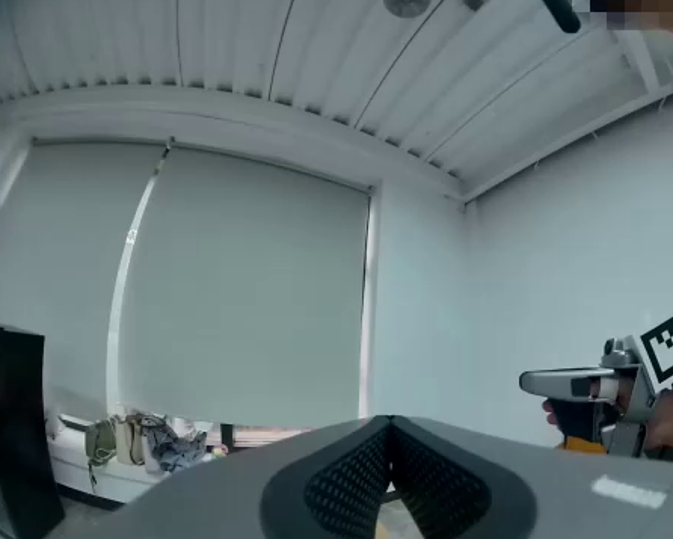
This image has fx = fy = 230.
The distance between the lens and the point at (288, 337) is 152 cm.
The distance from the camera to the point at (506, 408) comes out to 125 cm.
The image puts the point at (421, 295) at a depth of 169 cm.
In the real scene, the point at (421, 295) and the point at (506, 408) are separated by 117 cm, point to point.
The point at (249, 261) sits 160 cm from the camera.
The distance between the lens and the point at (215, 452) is 74 cm.
